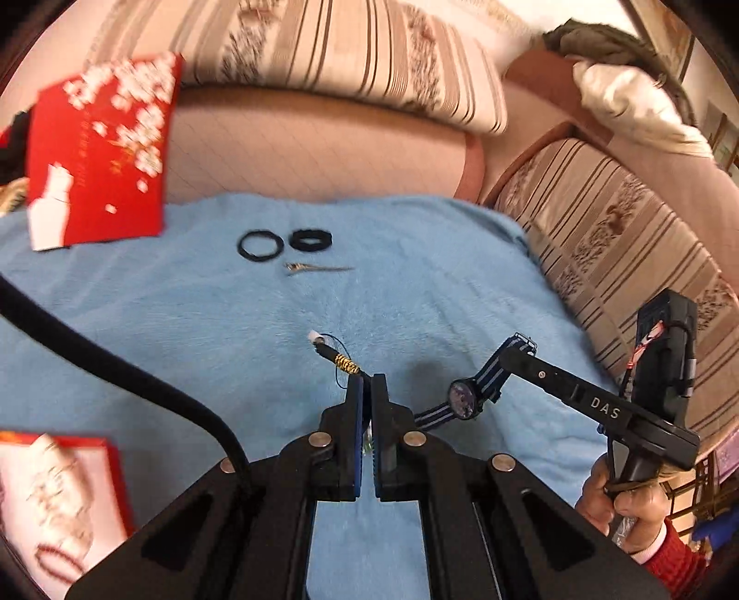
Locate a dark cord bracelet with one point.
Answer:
(344,363)

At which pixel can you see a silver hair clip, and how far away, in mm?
[314,269], 325 mm

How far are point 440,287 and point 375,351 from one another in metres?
0.150

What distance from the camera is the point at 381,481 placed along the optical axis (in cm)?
6.5

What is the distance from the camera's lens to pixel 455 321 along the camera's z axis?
0.346m

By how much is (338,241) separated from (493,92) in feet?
1.462

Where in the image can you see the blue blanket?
(208,323)

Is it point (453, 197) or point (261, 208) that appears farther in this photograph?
point (453, 197)

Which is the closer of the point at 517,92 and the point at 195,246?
the point at 195,246

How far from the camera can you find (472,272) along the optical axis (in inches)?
16.77

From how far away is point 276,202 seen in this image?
400 mm

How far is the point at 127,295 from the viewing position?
21.6 centimetres

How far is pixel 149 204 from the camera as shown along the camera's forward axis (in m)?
0.250

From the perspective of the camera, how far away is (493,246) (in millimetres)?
509

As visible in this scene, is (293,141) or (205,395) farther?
(293,141)

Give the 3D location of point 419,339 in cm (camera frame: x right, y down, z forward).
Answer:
(5.8, 3.3, 31.5)

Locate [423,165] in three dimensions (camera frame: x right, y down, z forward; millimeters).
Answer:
(105, -269, 475)

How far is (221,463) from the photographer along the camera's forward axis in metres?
0.064

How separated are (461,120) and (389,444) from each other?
51.0 centimetres

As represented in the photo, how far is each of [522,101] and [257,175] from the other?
0.675 metres
